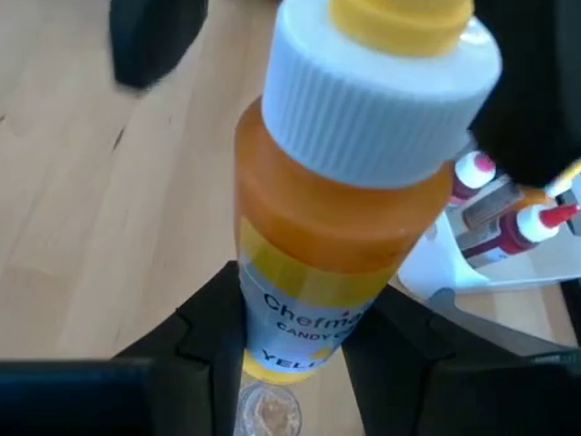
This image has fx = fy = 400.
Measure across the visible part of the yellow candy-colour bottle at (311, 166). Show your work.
Physical size ≈ 3.2 cm
Endpoints: (236, 139), (439, 212)
Size in the image = √((439 − 236)² + (212 − 139)²) = 216 px
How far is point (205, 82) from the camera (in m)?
0.400
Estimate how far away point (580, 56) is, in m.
0.054
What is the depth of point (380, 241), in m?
0.056
